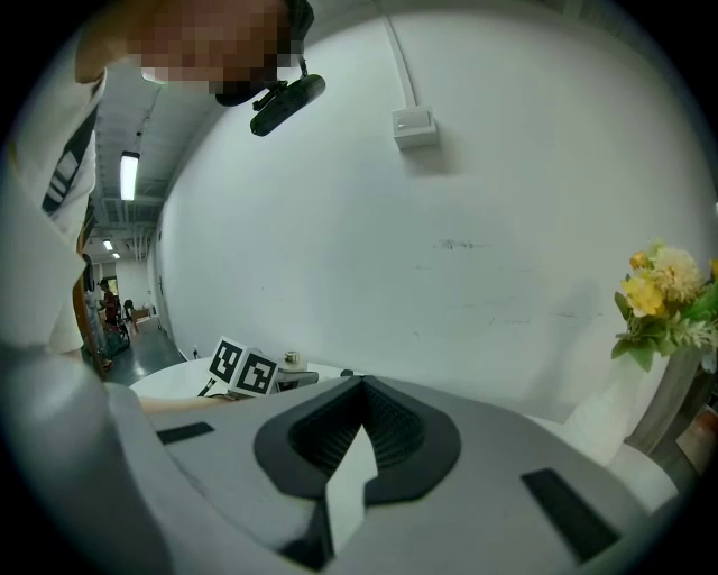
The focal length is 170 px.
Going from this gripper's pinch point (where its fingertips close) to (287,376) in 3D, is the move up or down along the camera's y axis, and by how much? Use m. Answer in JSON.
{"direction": "down", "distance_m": 0.100}

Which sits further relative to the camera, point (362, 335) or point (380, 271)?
point (362, 335)

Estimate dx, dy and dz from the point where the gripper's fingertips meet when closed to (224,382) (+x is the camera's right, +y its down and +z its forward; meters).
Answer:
(-0.182, 0.075, 0.071)

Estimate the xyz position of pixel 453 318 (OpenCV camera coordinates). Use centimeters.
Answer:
(18.4, 5.8, 31.3)

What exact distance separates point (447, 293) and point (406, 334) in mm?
123

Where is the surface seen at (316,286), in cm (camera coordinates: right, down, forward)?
(-12.1, -0.6, 44.3)

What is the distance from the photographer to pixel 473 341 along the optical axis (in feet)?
0.986

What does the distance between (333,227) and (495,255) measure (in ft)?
1.152

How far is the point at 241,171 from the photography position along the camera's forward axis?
515 millimetres

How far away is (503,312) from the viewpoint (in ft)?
0.887

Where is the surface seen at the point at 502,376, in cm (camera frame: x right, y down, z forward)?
(30.2, 18.9, 27.9)

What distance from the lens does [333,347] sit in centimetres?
45.3

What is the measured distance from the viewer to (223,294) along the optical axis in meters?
0.695

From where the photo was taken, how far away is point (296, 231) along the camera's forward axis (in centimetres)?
44.0

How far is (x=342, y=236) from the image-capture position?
0.386m

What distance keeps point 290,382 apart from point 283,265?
0.338 meters

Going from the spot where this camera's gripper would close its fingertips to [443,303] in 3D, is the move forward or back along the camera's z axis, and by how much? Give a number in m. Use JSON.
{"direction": "forward", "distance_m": 0.211}

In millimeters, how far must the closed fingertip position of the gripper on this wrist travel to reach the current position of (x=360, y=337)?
313

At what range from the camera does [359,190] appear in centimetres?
35.0

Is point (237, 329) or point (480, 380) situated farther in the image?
point (237, 329)

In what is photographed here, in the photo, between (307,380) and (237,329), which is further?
(237,329)

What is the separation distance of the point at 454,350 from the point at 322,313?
0.336 m

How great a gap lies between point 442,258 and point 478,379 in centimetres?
27.4

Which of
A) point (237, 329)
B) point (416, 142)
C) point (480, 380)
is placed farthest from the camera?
point (237, 329)

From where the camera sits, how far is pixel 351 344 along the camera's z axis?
42.6cm

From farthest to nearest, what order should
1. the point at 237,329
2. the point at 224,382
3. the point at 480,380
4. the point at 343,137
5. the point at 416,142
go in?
the point at 237,329, the point at 343,137, the point at 480,380, the point at 416,142, the point at 224,382

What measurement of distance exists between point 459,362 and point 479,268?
0.651 ft
